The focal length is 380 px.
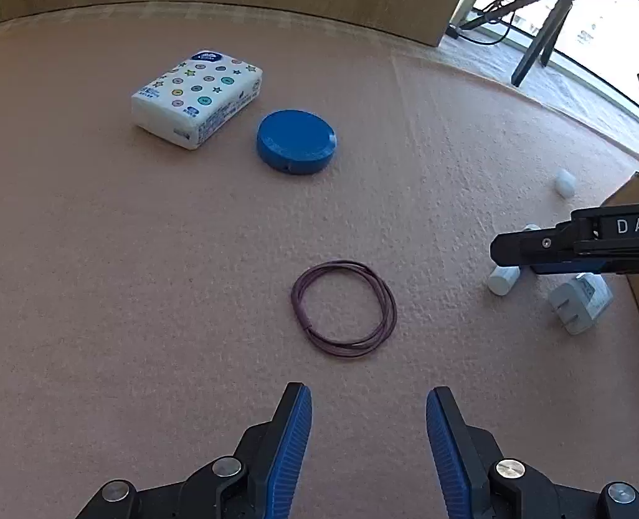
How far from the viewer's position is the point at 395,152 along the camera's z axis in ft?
0.868

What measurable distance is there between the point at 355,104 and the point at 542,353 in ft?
0.744

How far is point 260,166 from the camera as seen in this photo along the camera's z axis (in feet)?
0.747

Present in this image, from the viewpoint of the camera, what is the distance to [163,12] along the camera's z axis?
1.018 feet

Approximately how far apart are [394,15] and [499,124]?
175 millimetres

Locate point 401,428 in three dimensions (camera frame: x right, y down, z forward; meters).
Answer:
(0.037, 0.080, 0.166)

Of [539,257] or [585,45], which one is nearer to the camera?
[539,257]

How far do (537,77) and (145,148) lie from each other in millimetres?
542

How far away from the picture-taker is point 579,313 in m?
0.211

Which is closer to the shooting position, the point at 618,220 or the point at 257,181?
the point at 618,220

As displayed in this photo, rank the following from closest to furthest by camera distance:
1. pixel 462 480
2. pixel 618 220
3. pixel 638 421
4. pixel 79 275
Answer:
pixel 462 480 < pixel 618 220 < pixel 79 275 < pixel 638 421

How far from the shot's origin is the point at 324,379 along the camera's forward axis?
17.1 cm

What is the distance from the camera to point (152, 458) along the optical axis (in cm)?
13.5

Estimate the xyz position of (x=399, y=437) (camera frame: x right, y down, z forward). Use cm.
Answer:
(3.6, 8.3, 16.3)

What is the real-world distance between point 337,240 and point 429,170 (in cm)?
10.2

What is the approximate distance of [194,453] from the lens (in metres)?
0.140

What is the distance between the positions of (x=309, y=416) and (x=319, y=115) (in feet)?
0.715

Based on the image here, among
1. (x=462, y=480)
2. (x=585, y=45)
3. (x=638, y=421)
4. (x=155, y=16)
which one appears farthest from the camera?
(x=585, y=45)

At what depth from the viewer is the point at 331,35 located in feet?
1.131

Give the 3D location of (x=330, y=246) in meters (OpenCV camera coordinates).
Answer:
(0.006, -0.007, 0.209)

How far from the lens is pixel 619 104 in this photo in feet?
1.880

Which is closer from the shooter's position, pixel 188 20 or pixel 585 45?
pixel 188 20

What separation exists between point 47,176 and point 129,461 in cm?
17.1
